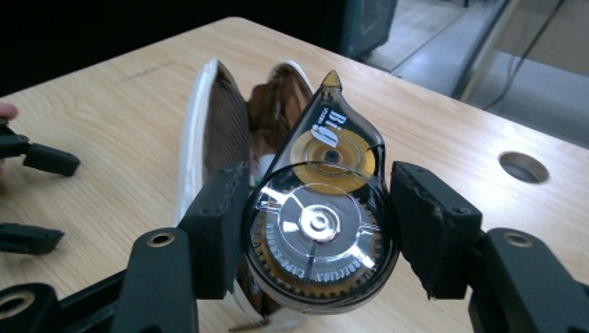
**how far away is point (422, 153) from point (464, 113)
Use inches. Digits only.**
4.5

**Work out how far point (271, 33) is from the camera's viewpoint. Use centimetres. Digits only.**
54.9

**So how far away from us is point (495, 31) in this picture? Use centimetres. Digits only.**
130.5

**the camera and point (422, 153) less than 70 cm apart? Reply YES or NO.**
YES.

